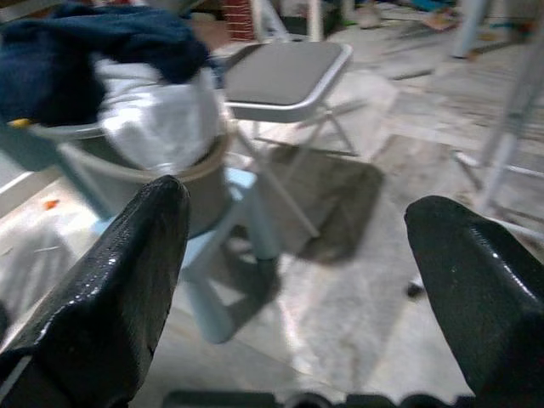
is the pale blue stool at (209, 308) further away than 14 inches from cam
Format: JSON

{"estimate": true}

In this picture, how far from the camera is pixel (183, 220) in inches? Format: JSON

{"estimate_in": 3.6}

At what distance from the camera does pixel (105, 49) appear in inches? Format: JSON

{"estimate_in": 18.5}

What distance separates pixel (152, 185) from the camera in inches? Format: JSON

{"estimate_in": 3.4}

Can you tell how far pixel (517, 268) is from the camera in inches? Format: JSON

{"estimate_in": 2.5}

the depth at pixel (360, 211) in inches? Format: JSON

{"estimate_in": 42.8}

